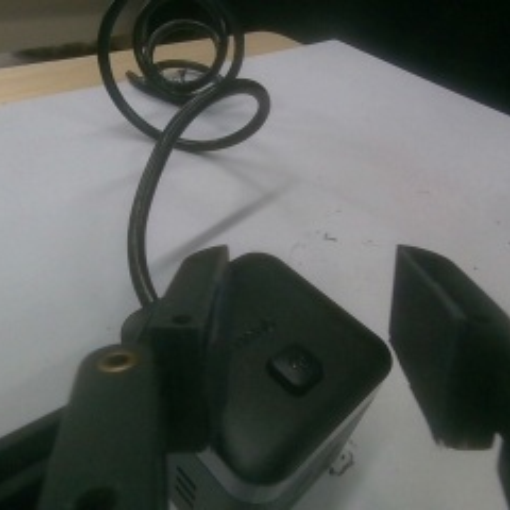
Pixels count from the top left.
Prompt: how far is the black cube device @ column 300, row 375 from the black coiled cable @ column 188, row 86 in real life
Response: 11 inches

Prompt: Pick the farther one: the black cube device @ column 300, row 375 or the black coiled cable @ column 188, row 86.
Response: the black coiled cable

